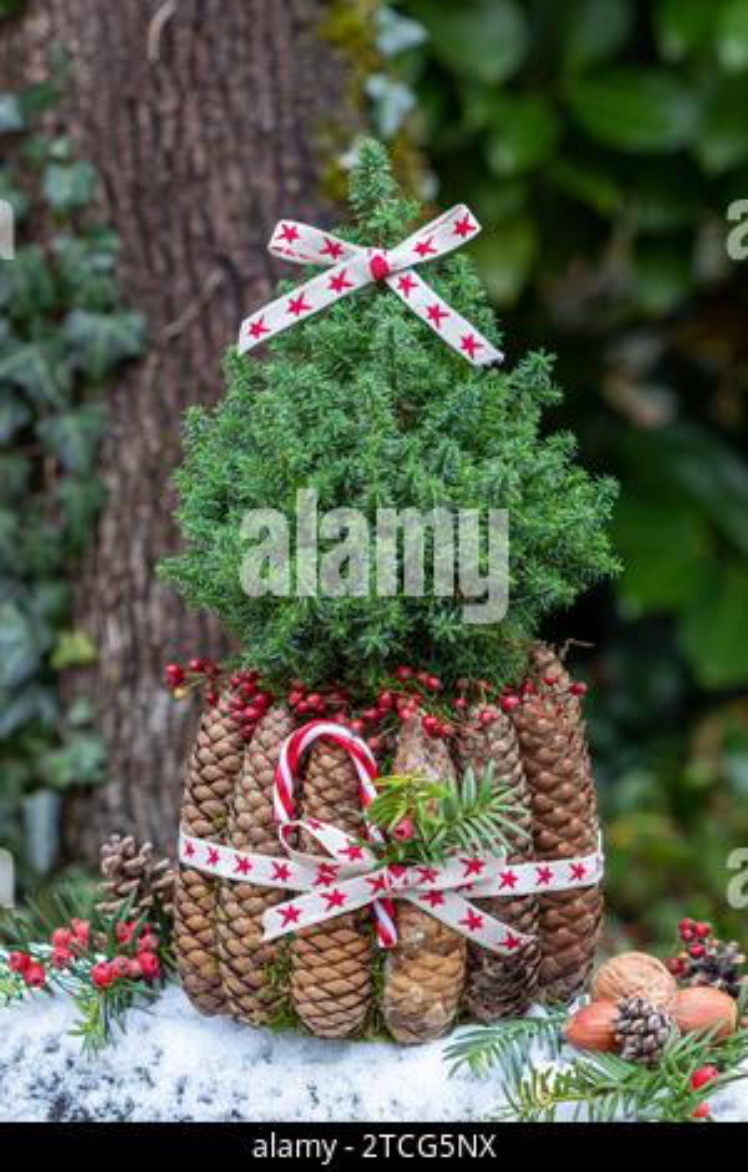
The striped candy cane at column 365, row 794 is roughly 4.3 cm across.
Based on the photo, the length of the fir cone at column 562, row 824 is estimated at 14.0 cm.
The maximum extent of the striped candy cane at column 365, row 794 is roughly 9.0 cm.
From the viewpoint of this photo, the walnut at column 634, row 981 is 100.7 cm away.
